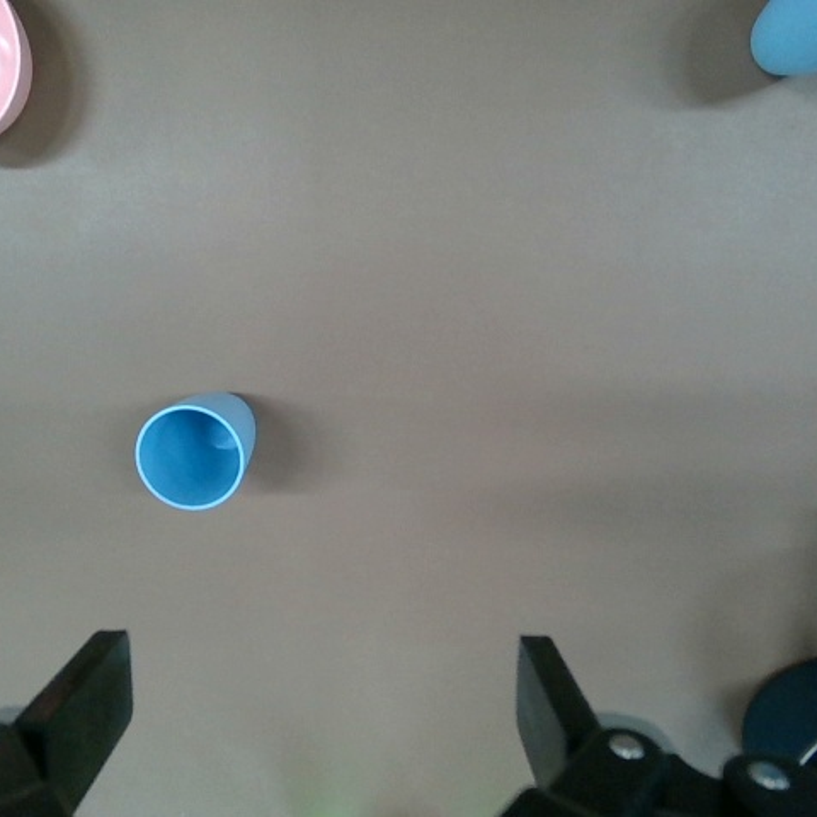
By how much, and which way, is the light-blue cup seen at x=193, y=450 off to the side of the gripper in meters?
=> Left by 0.136 m.
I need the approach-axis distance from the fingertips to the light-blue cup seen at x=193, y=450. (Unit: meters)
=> Approx. 0.386 m.
